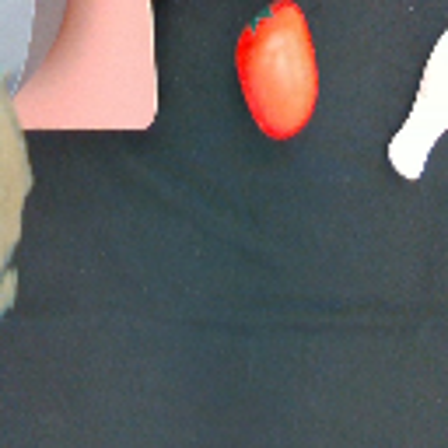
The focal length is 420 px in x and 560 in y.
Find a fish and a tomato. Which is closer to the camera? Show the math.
Fish: pixel (421, 120), depth ≈ 33.6 cm
Tomato: pixel (278, 68), depth ≈ 29.1 cm
Compare the depths: 29.1 < 33.6
Answer: tomato
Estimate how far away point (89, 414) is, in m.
0.394
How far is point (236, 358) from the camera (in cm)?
38.7
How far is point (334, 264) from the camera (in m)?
0.373
